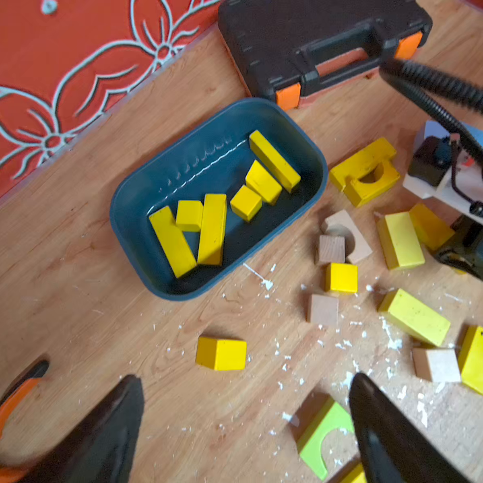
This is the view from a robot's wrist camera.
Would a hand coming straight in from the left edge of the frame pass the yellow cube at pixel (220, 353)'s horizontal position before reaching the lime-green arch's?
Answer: Yes.
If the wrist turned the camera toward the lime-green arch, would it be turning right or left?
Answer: Right.
